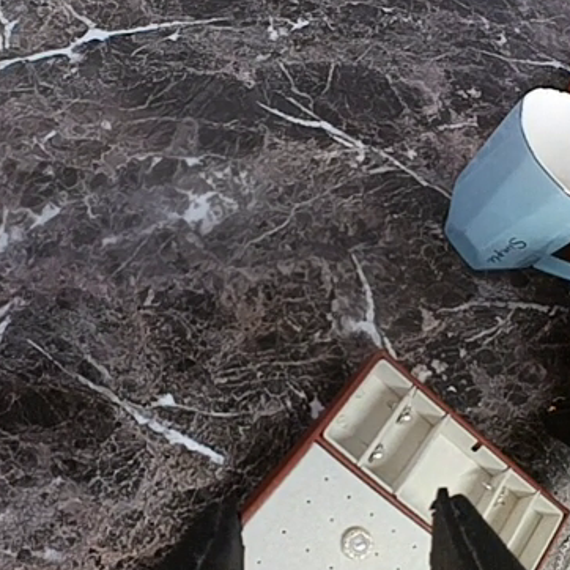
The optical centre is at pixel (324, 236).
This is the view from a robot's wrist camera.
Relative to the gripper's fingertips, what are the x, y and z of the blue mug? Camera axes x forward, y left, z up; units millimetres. [162, -110, 82]
